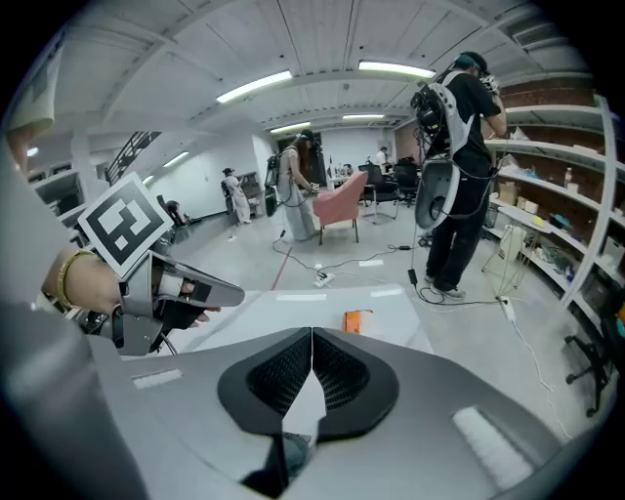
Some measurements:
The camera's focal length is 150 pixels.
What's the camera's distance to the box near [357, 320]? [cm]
Approx. 39.1 centimetres
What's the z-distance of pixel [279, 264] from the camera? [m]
Approx. 1.690 metres
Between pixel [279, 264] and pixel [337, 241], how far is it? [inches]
Approx. 32.0 inches
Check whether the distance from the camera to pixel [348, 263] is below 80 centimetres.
No
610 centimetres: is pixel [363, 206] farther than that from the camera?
No
